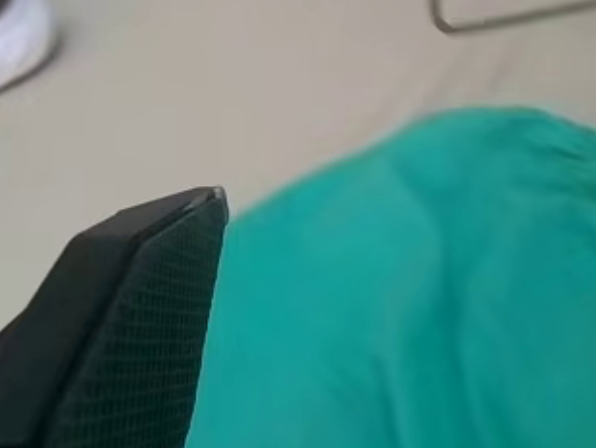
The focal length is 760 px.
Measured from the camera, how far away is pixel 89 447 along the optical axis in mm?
70

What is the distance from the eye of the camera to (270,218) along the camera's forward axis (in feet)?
1.123

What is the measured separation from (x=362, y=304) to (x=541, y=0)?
0.916ft

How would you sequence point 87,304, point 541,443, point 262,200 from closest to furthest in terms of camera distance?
point 87,304, point 541,443, point 262,200

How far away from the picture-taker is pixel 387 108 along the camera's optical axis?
41.2 cm

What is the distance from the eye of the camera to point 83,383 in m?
0.069

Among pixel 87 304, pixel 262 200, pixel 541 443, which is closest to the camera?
pixel 87 304

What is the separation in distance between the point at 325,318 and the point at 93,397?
0.726ft

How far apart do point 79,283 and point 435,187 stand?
24.6 centimetres

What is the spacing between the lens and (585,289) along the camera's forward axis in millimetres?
267

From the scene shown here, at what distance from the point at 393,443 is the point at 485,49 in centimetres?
26.9

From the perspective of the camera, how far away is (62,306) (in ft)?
0.245

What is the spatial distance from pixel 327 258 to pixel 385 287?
1.21 inches

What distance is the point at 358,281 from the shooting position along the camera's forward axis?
293 millimetres

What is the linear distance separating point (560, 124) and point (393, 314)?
0.372 feet

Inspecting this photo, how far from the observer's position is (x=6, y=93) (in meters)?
0.487

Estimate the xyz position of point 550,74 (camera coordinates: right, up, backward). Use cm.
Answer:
(14.2, 8.4, -40.7)

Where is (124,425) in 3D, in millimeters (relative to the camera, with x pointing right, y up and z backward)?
(-16, -18, -75)

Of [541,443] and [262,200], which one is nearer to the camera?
[541,443]

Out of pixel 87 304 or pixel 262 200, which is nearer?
pixel 87 304

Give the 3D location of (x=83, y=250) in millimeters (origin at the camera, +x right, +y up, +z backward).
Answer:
(-21, -2, -82)

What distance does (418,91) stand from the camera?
418 mm

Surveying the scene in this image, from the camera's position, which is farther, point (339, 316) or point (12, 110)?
point (12, 110)
